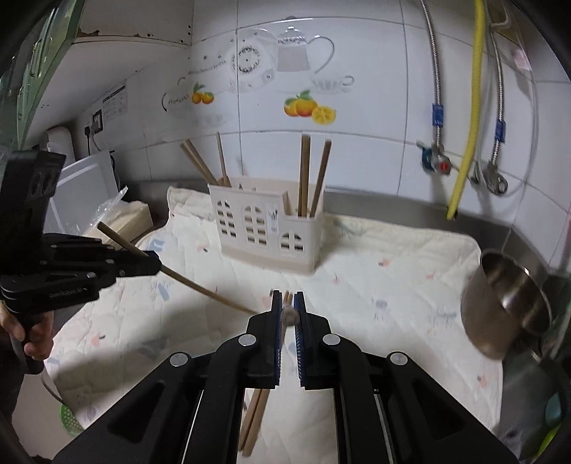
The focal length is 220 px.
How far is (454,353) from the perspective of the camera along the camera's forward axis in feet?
0.685

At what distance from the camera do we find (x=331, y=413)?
0.176 metres

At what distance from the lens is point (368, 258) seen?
399 mm

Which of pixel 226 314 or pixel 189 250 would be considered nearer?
pixel 226 314

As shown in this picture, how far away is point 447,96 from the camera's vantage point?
24.7cm

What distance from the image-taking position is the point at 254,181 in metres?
0.381

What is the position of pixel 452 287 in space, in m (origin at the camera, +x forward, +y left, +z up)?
(0.316, -0.312, -0.083)

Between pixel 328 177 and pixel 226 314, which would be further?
pixel 328 177

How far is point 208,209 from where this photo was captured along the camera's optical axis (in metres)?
0.476

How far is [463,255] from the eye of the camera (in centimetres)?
34.2

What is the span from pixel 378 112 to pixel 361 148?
0.077 m

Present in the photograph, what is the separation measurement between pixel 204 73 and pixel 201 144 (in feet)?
0.575

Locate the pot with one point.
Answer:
(507, 303)

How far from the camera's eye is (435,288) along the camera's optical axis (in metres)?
0.319

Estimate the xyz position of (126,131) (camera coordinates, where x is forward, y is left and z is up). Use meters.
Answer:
(0.491, 0.499, 0.351)

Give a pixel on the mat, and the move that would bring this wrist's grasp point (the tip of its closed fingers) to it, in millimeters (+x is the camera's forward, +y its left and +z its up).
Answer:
[393, 286], offset (208, -182, -37)

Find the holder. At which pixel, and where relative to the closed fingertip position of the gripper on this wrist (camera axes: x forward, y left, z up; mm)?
(266, 232), offset (221, 31, 53)

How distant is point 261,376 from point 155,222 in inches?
25.47

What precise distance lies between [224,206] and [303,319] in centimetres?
30.1

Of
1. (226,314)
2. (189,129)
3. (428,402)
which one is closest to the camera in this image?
(428,402)
